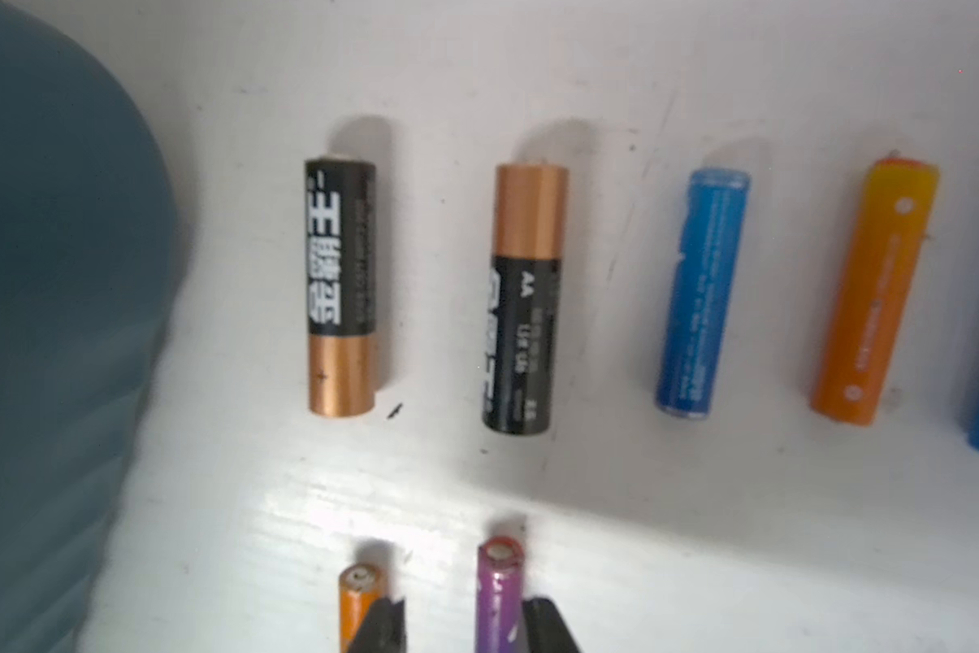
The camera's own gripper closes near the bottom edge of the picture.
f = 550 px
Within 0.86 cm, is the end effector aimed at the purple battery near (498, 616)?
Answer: Nope.
